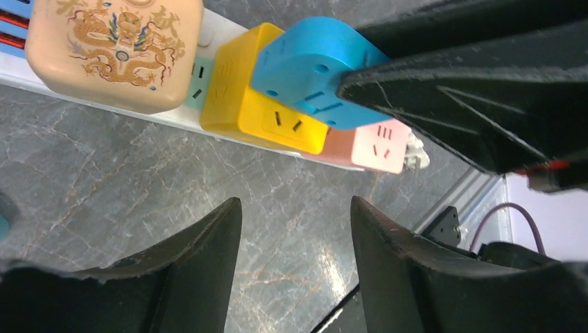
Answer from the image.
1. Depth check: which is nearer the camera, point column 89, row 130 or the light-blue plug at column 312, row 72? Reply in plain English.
Comparing point column 89, row 130 and the light-blue plug at column 312, row 72, the smaller distance from the camera belongs to the light-blue plug at column 312, row 72.
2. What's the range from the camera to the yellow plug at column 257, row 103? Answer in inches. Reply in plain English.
The yellow plug at column 257, row 103 lies at roughly 6.1 in from the camera.
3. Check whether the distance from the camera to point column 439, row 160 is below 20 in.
yes
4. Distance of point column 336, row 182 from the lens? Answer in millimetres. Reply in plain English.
The depth of point column 336, row 182 is 317 mm.
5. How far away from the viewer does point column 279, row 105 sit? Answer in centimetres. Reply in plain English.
From the viewpoint of this photo, point column 279, row 105 is 16.2 cm away.
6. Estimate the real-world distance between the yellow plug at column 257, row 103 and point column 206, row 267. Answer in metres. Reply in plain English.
As the crow flies, the yellow plug at column 257, row 103 to point column 206, row 267 is 0.090 m.
